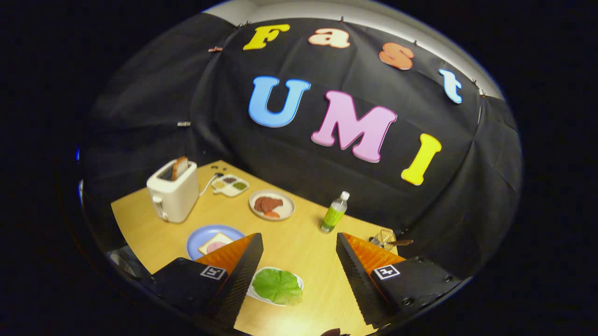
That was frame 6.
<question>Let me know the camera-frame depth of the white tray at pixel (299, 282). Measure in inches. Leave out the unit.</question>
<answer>13.3</answer>
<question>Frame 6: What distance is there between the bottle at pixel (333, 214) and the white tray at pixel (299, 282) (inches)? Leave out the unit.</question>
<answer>11.8</answer>
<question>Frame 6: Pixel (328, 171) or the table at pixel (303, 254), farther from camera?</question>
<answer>pixel (328, 171)</answer>
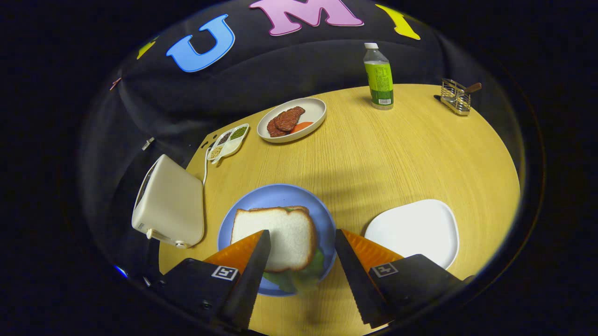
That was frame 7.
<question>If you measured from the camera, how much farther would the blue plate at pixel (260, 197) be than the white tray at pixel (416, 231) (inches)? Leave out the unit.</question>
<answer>4.5</answer>
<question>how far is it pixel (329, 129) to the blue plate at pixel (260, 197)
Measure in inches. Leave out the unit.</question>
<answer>9.0</answer>
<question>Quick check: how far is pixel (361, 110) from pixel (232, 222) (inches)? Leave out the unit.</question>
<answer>16.5</answer>
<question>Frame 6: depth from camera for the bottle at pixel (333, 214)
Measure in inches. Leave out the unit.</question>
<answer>21.2</answer>
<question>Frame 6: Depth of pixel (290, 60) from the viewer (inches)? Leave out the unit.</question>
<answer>22.8</answer>
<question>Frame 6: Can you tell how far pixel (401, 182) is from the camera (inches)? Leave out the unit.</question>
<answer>27.3</answer>
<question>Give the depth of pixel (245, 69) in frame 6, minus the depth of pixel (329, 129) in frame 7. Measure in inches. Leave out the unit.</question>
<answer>12.5</answer>
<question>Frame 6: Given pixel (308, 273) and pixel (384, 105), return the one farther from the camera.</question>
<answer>pixel (384, 105)</answer>
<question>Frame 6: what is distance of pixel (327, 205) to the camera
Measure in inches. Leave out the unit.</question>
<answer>34.0</answer>
